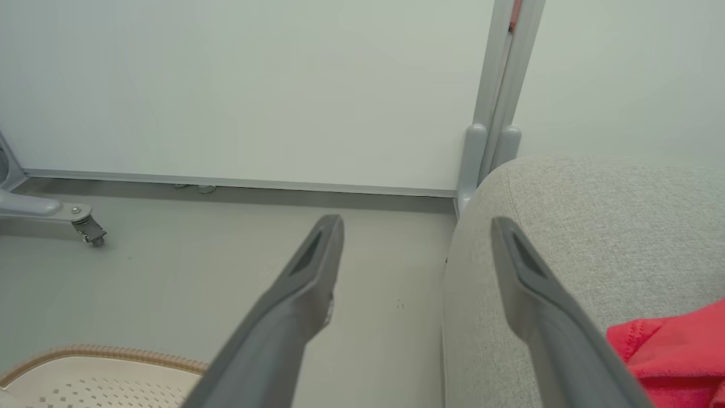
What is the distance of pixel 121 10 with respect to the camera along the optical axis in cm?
62.3

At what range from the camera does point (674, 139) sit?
65.6 cm

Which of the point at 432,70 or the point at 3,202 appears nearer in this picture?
the point at 432,70

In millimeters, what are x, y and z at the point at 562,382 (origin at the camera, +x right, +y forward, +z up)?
(35, 62, -31)

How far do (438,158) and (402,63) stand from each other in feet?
0.667

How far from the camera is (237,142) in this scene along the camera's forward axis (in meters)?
0.754

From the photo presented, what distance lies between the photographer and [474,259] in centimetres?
35.6

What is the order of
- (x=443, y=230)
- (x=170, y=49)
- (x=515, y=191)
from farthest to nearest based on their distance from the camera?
(x=443, y=230), (x=170, y=49), (x=515, y=191)

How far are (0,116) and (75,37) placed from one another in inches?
10.61

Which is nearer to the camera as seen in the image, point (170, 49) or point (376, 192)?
point (170, 49)

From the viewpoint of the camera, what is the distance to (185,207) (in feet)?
2.818

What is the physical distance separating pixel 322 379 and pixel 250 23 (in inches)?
22.32

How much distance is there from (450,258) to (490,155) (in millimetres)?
322

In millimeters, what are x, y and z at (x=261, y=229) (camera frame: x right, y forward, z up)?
(-208, 797, -53)

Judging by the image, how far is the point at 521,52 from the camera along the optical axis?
60.0cm

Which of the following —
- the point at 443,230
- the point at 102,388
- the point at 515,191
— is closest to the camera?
the point at 515,191

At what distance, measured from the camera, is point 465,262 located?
37.7 centimetres

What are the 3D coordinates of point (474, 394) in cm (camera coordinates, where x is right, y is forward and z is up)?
(8.8, 28.5, -15.0)

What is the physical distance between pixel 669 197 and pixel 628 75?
42.5cm

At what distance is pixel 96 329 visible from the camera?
2.034 feet

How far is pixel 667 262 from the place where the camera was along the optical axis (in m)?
0.240

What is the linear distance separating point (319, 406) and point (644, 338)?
43.9cm

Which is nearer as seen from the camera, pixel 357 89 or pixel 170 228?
pixel 357 89
